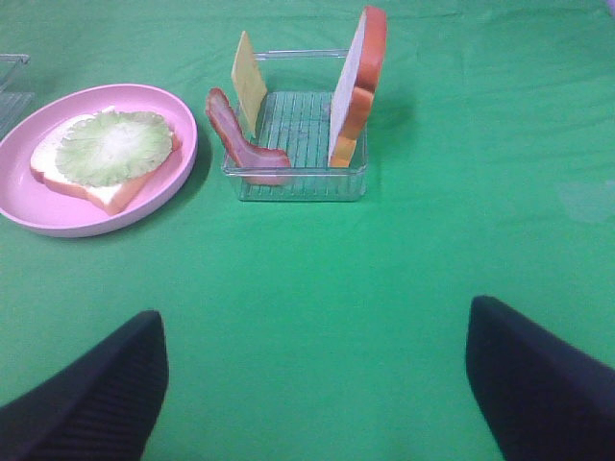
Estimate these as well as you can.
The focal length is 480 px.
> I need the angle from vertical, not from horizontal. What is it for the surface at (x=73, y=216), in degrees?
Roughly 87°
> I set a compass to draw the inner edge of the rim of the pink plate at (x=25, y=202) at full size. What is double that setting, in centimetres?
Roughly 20.1 cm
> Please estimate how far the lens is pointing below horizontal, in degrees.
Roughly 53°
